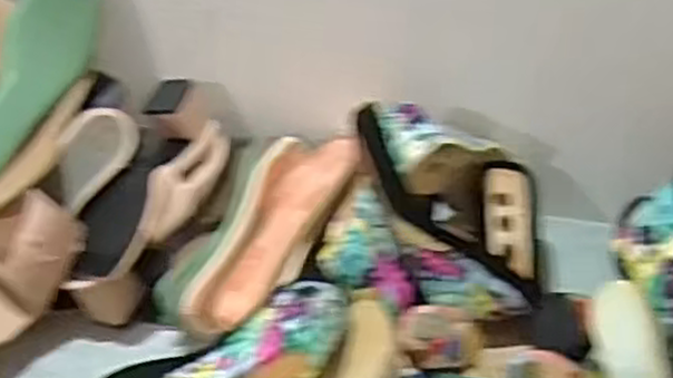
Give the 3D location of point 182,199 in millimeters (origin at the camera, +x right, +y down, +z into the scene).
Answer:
(-147, 9, 800)

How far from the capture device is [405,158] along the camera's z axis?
2.356 feet

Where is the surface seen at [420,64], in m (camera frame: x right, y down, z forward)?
(0.087, -0.130, 0.903)

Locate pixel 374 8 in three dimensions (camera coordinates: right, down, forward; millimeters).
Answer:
(38, -183, 877)

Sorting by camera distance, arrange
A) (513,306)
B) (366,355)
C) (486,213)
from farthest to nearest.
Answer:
(486,213) → (513,306) → (366,355)

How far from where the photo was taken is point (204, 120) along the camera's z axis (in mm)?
881

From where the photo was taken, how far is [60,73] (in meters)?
0.810

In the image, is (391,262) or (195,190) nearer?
(391,262)

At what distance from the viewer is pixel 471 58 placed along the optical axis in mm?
908

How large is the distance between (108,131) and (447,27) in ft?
1.195

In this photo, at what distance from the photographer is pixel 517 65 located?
35.74 inches

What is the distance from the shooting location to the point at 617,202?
0.883 m

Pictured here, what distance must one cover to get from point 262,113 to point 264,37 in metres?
0.078

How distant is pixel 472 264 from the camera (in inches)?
28.69

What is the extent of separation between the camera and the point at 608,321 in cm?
68.0

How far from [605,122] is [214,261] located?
42.9 cm

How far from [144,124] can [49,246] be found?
0.631 feet

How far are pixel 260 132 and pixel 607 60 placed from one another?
0.362 metres

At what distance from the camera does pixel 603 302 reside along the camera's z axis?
690 mm

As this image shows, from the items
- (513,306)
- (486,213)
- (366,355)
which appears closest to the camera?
(366,355)

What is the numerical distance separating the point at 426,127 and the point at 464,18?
7.75 inches

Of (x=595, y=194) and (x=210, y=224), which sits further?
(x=595, y=194)

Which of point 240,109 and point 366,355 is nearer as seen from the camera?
point 366,355
